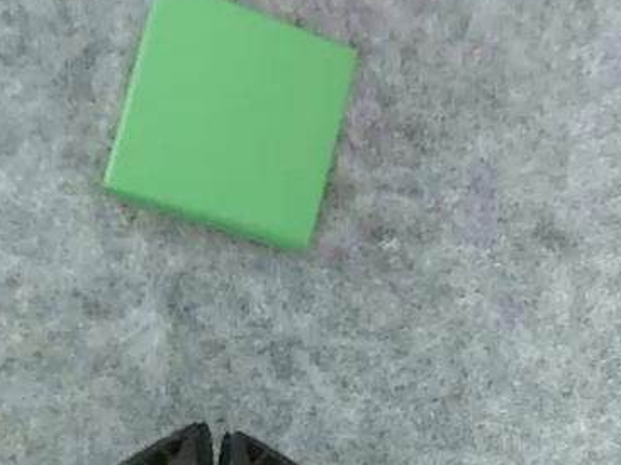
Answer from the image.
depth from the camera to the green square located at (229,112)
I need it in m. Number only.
0.123
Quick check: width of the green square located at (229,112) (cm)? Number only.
3.5
